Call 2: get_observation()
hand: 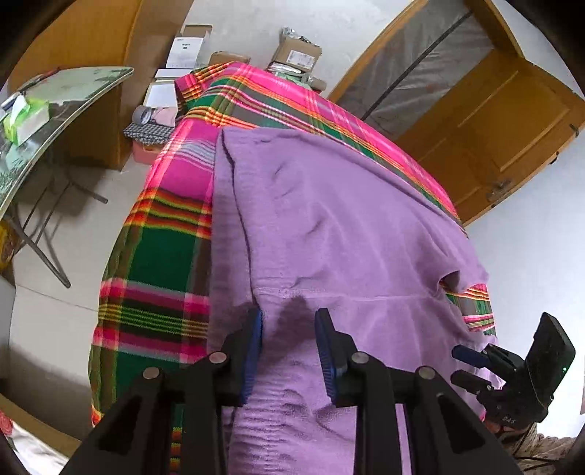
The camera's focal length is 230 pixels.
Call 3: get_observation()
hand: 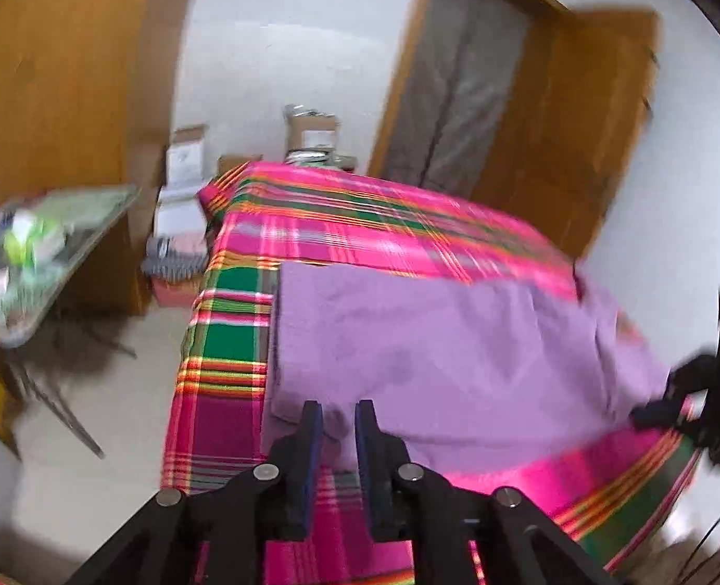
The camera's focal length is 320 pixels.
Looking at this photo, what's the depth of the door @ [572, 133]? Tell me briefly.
44 inches.
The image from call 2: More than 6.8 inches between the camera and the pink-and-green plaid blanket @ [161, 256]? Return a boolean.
false
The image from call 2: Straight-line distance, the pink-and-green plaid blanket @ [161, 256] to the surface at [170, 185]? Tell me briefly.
approx 2 inches
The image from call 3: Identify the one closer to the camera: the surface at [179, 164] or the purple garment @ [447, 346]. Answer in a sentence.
The purple garment @ [447, 346] is closest.
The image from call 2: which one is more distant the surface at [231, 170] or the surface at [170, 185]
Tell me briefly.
Farther: the surface at [231, 170]
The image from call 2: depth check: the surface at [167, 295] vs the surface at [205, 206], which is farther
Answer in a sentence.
The surface at [205, 206] lies farther out.
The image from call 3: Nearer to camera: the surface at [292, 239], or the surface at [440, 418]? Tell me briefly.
Looks like the surface at [440, 418].
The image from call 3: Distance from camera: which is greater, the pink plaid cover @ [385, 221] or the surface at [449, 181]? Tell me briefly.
the surface at [449, 181]
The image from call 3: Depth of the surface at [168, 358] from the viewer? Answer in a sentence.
That's 38 inches.
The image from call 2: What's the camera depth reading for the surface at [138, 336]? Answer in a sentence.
It's roughly 4 inches from the lens.
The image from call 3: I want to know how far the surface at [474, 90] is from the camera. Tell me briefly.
Roughly 63 inches.
